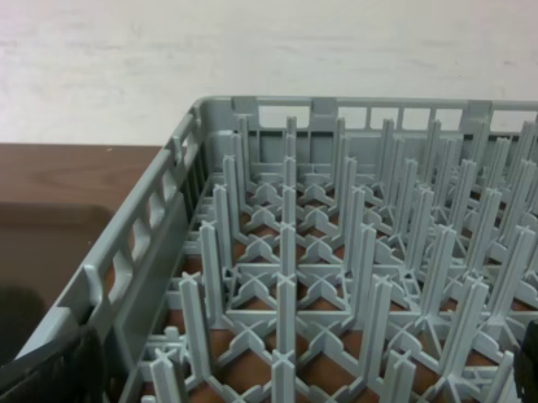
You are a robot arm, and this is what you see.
The dark brown serving tray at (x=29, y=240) is how far from the camera? Measure in centimeters. Answer: 40.4
Does aligning the hand with the dark brown serving tray involve moving right? Write 1 for yes and 0 for no. Answer: 0
